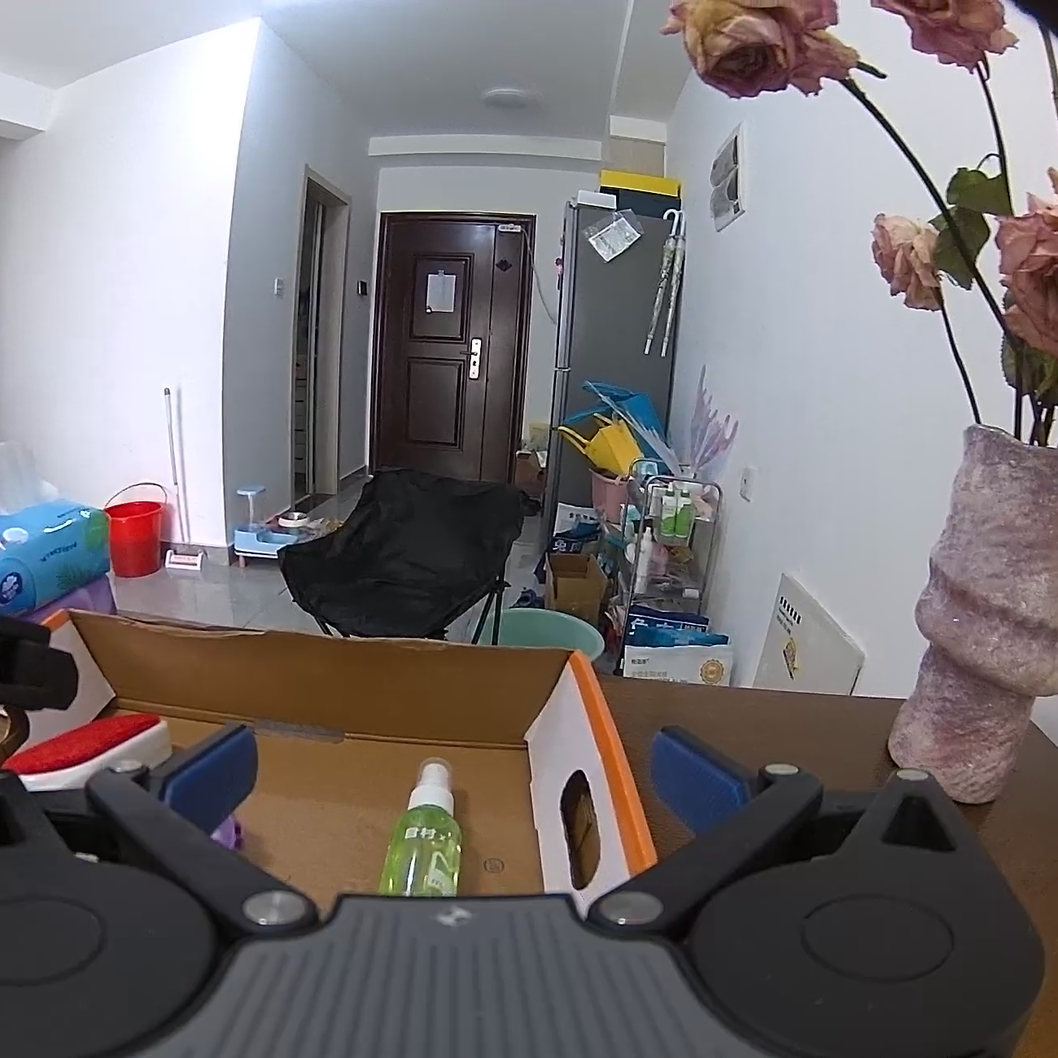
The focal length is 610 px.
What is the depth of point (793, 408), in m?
1.233
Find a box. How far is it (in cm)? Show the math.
Pixel: (574, 578)
Edge pixels: (546, 589), (606, 591)
Apparent size = √((606 − 546)² + (591 − 589)²) = 60 px
Real size ≈ 21.5 cm
Depth = focal length × real size / apparent size = 610 × 21.5 / 60 = 218.6 cm
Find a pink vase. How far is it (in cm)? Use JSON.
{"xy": [953, 714], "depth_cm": 29.0}
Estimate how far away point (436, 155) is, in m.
3.586
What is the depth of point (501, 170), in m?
3.658
